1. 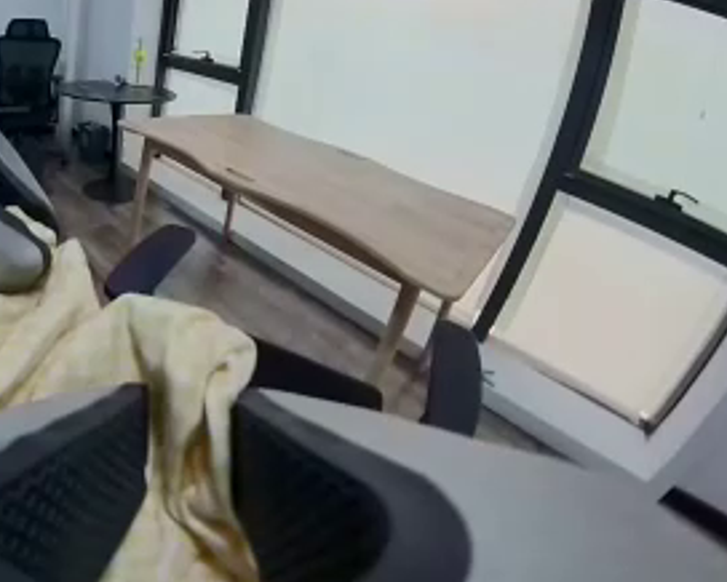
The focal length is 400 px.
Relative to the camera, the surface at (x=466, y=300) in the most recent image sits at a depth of 216 centimetres.
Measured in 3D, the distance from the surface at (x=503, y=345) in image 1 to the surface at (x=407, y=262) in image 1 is 130 centimetres.
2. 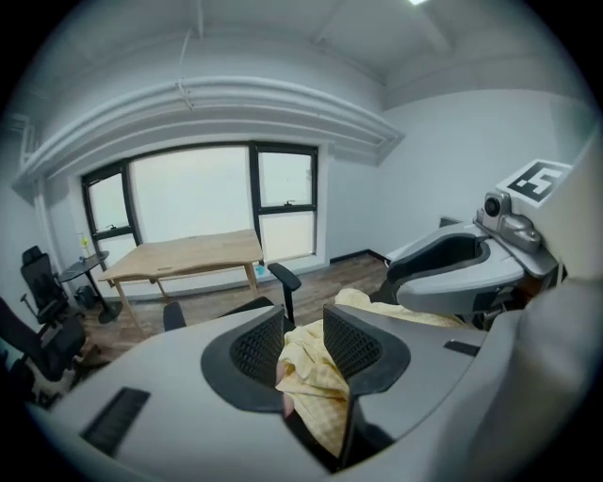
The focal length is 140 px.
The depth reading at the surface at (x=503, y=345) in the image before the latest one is 215 centimetres.
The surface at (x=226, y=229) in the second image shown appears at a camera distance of 188 centimetres.
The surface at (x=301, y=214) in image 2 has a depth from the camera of 224 centimetres.
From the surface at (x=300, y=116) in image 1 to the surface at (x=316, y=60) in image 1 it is 35 centimetres.
